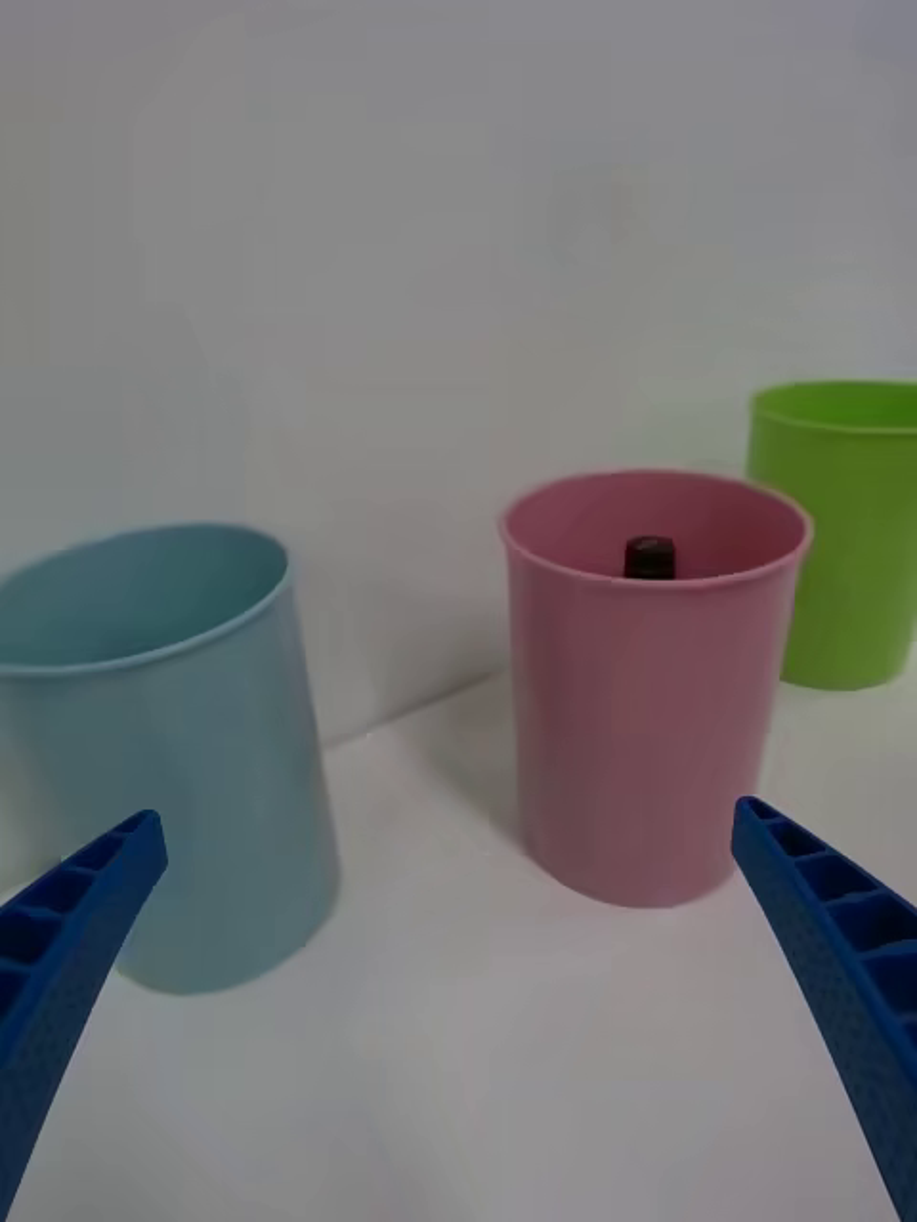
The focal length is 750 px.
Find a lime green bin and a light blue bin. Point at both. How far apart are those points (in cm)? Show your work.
Lime green bin: at (854, 461), depth ≈ 53.2 cm
Light blue bin: at (190, 676), depth ≈ 33.1 cm
Difference across the image ≈ 42.4 cm
Depth difference = 53.2 − 33.1 = 20.1 cm
Distance = √(difference across the image² + depth difference²) = √(42.4² + 20.1²) = 46.9 cm
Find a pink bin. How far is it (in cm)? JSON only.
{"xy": [635, 739], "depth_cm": 38.6}
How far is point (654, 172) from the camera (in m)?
0.565
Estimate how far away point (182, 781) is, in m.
0.354
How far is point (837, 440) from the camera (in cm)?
53.2
